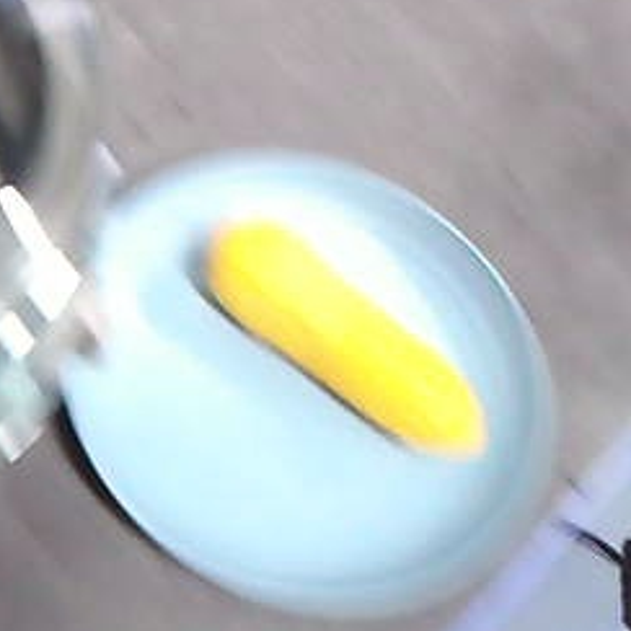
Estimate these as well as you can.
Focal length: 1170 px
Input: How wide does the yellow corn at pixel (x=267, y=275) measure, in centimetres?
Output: It measures about 3.7 cm.
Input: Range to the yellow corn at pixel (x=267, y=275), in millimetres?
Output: Its depth is about 460 mm.
